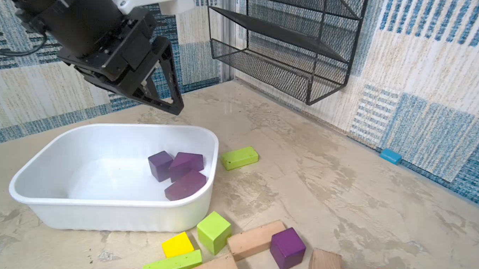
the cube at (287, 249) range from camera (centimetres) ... 26.6
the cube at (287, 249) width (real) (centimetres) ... 3.9
